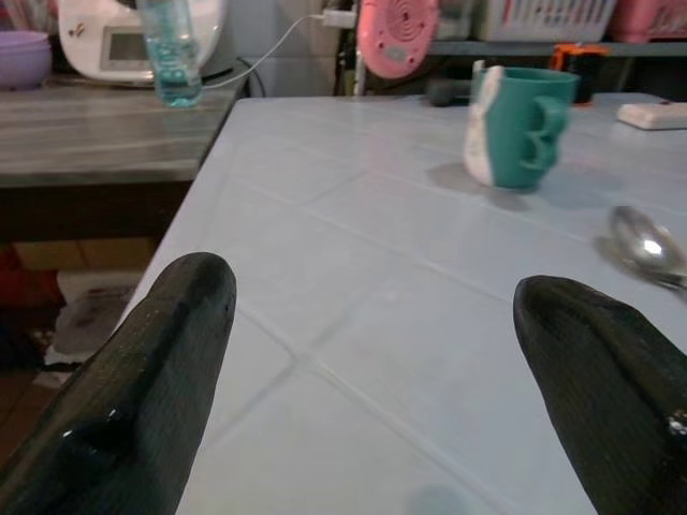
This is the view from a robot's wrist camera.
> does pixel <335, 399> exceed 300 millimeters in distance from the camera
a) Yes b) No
b)
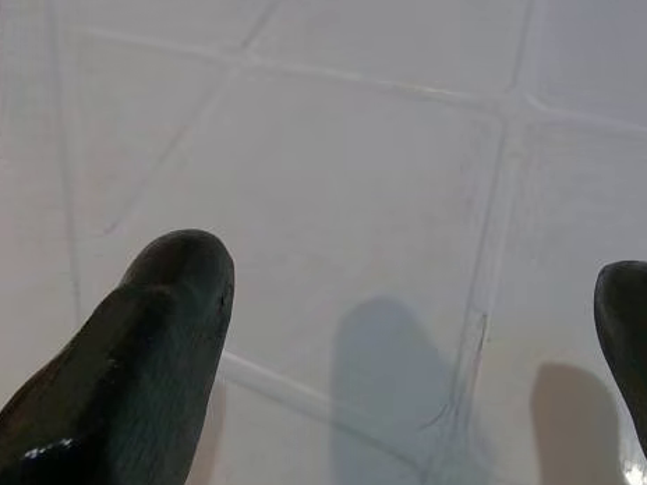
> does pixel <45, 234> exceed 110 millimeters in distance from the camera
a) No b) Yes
b)
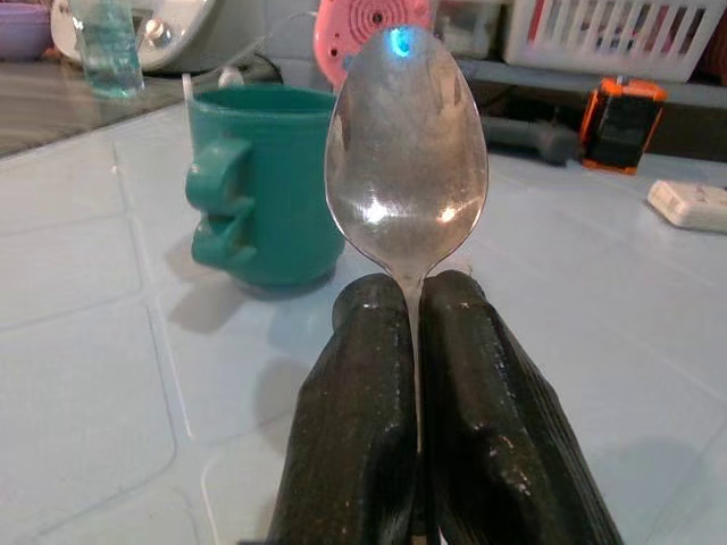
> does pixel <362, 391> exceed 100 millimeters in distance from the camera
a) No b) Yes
a)
